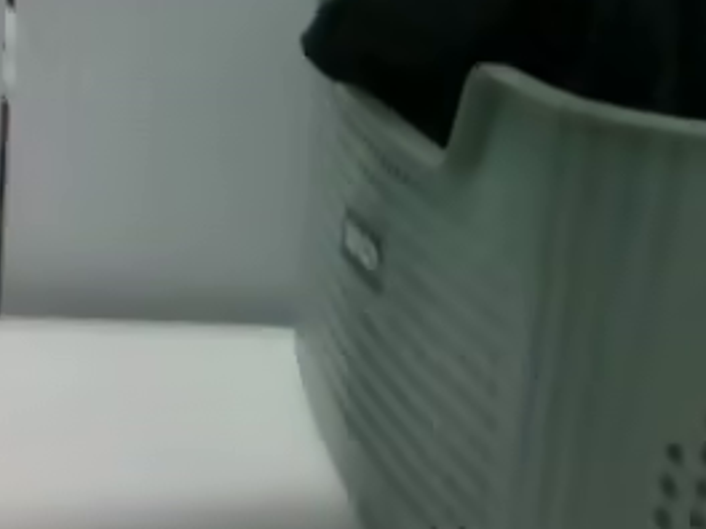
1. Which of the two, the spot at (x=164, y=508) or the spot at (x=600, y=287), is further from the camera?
I think the spot at (x=164, y=508).
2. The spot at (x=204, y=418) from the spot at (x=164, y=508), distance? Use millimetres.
Best guess: 92mm.
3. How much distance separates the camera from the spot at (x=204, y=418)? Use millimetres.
About 690mm from the camera.
